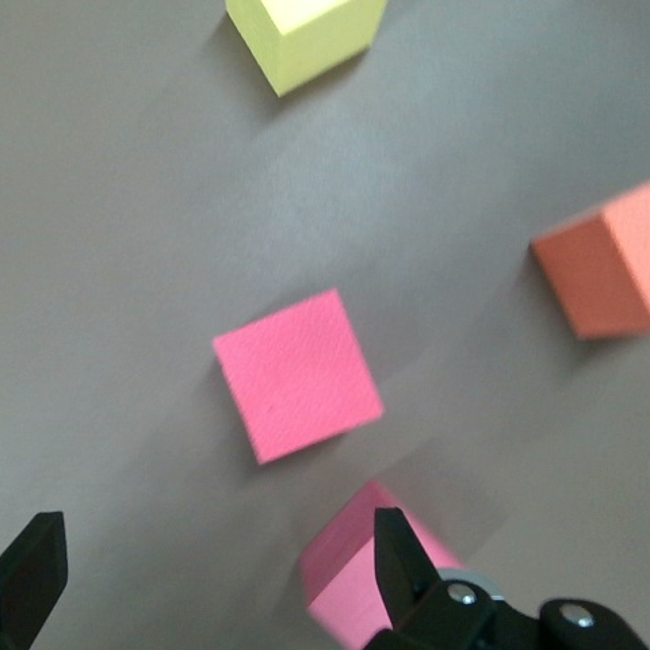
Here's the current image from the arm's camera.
The along-axis distance from the fingertips to the red block at (614, 263) works out to 3 in.
The gap between the jaw tips and the green block at (298, 39) is about 9 in.
The z-distance from the camera to the pink block at (295, 371) is 9 in.
The alignment correction needed for the red block at (614, 263) in the tool frame is 7 in right and 3 in up.
The side of the gripper that the pink block at (295, 371) is on is the right.
